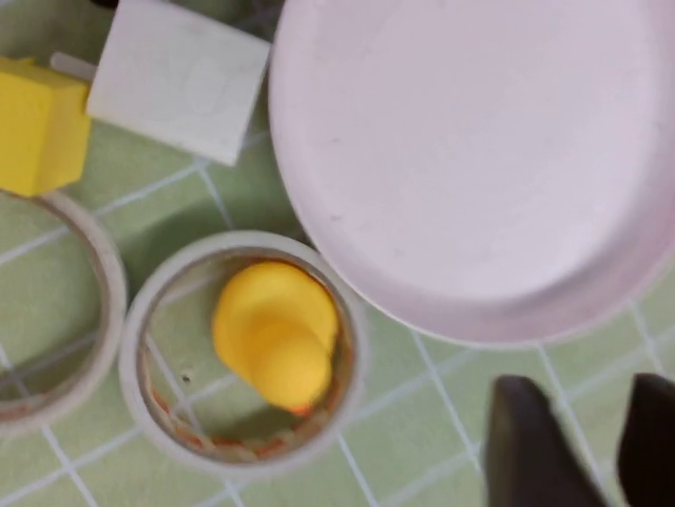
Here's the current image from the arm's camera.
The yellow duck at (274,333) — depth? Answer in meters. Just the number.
0.245
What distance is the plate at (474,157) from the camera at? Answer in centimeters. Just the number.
28.8
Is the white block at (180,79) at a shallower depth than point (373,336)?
yes
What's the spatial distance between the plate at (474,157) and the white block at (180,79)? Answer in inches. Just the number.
5.2
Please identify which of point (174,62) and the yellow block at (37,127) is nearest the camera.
yellow block at (37,127)
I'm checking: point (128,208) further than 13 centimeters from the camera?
yes
